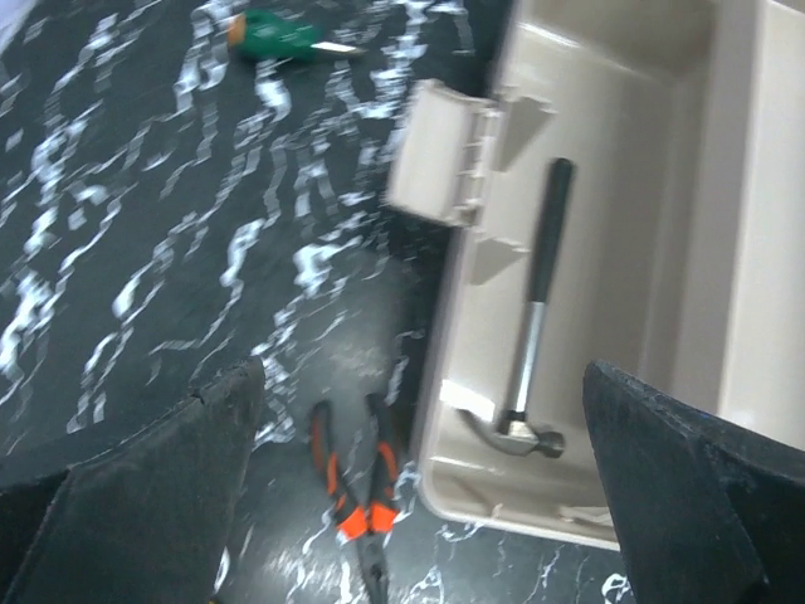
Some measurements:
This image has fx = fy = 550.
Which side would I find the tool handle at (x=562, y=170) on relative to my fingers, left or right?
right
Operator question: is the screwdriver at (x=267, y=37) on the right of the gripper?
No
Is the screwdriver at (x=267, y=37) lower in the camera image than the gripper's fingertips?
No
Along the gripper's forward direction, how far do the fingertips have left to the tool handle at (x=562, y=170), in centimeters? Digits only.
29.8
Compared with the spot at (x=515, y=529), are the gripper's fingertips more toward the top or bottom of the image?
Top
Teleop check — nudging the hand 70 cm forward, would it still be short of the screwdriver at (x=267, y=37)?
No
